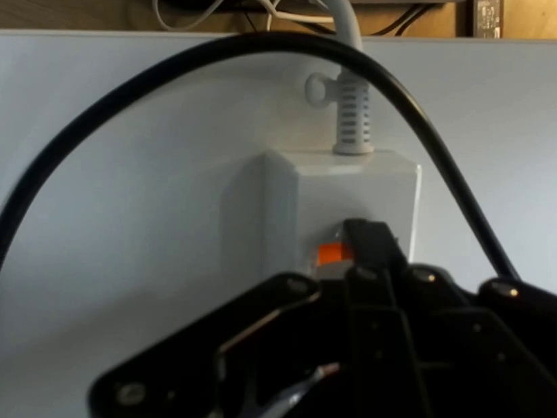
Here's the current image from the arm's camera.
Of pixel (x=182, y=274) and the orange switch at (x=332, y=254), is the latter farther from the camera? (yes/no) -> No.
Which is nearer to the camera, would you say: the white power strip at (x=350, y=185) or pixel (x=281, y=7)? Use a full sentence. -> Of the white power strip at (x=350, y=185) and pixel (x=281, y=7), the camera is closer to the white power strip at (x=350, y=185).
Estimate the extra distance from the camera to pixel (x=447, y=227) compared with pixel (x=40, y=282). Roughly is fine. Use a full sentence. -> Pixel (x=447, y=227) is farther from the camera than pixel (x=40, y=282) by 4 centimeters.
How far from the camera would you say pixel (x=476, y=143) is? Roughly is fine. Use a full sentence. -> From where the picture was taken, pixel (x=476, y=143) is about 22 centimeters away.
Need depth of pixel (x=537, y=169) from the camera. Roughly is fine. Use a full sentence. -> Seen from the camera, pixel (x=537, y=169) lies at a depth of 23 centimeters.
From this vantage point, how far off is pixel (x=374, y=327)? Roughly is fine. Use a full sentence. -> The z-distance from the camera to pixel (x=374, y=327) is 10 centimeters.
